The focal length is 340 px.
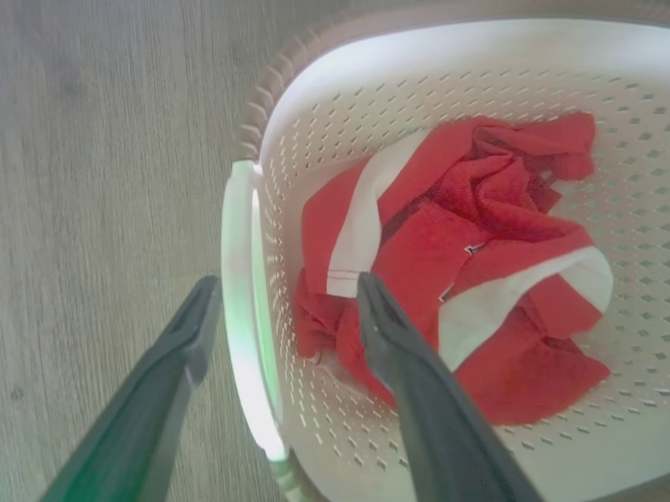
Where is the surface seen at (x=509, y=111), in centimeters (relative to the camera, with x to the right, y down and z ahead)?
(12.1, -9.8, 24.7)

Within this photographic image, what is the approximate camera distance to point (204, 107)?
10.80 inches

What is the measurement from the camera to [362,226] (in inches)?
9.18

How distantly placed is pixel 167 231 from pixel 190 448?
7.08 inches

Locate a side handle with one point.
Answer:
(236,279)

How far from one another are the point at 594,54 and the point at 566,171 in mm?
87

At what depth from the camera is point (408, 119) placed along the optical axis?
230 millimetres

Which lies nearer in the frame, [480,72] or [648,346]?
[480,72]

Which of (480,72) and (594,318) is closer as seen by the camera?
(480,72)

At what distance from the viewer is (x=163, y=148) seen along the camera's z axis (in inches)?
10.54

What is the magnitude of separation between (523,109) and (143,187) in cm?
29.2

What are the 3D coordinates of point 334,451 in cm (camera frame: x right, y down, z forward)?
(-0.1, 10.7, 18.6)

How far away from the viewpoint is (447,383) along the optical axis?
6.8 centimetres

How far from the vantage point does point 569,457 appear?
0.192 m

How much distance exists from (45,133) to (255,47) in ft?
0.619

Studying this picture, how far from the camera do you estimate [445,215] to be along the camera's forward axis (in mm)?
229

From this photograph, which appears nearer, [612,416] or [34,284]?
[612,416]

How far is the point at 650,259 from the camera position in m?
0.259
